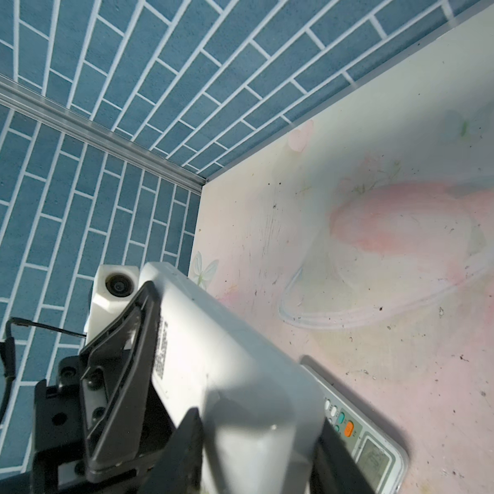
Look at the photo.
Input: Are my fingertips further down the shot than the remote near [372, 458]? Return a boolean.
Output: False
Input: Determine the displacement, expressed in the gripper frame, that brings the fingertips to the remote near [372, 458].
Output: Right 0.109 metres; down 0.169 metres; forward 0.086 metres
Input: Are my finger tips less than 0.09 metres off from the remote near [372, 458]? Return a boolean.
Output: False
